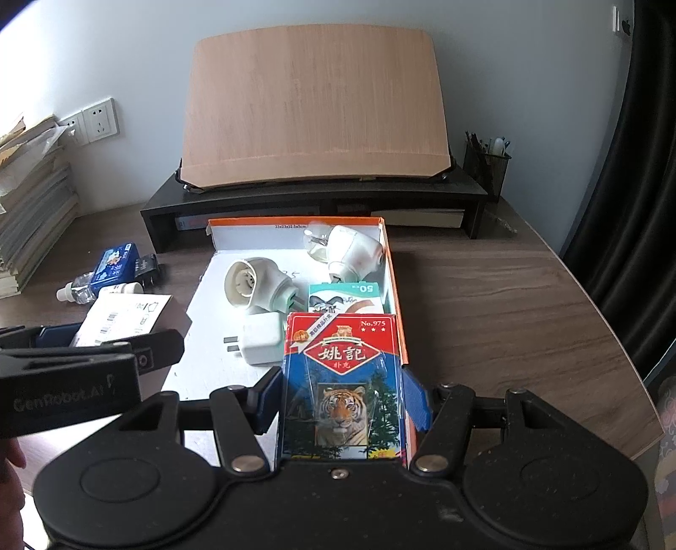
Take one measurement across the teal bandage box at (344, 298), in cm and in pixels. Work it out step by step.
Real size ≈ 6.7 cm
Edge pixels: (308, 298), (380, 298)
Size in pixels = 380 - 308 = 72 px
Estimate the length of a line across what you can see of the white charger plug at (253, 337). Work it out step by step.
Real size ≈ 4.5 cm
Edge pixels: (251, 315), (257, 364)
Size in pixels = sqrt((257 - 251)^2 + (364 - 315)^2) = 49 px
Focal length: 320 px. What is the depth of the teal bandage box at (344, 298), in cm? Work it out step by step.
Distance = focal length * real size / size in pixels = 320 * 6.7 / 72 = 29.8 cm
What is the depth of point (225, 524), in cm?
4.0
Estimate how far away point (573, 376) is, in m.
0.257
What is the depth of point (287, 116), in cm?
37.9
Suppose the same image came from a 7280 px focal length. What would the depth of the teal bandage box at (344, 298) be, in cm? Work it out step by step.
Distance = focal length * real size / size in pixels = 7280 * 6.7 / 72 = 677.4 cm
